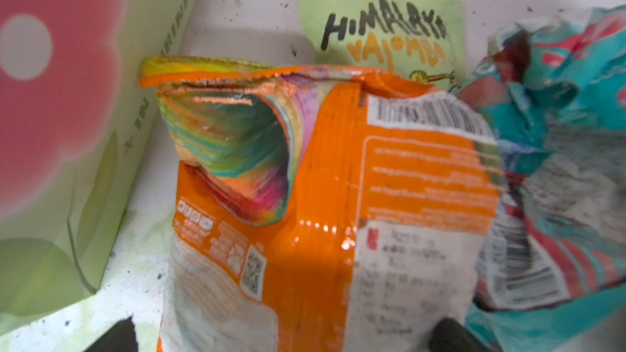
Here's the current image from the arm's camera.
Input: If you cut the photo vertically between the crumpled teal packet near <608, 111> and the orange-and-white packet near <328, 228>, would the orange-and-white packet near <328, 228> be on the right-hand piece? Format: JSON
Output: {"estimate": "no"}
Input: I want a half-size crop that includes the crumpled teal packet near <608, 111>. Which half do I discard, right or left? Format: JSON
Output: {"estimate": "left"}
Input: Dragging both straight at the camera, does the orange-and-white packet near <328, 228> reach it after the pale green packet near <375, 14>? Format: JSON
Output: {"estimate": "no"}
